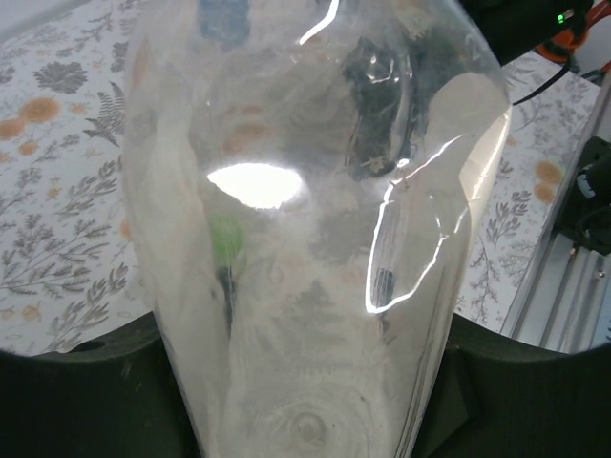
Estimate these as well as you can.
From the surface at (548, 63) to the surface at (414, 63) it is 0.522 m.
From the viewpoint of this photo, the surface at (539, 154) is 0.529 m away.
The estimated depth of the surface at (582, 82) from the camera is 0.624 m.
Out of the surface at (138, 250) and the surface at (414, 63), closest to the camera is the surface at (414, 63).
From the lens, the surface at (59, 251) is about 0.368 m away.
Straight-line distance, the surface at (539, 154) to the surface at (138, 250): 0.542 m.
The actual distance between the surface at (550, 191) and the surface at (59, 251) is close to 0.593 m.
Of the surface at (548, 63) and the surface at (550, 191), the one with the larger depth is the surface at (548, 63).
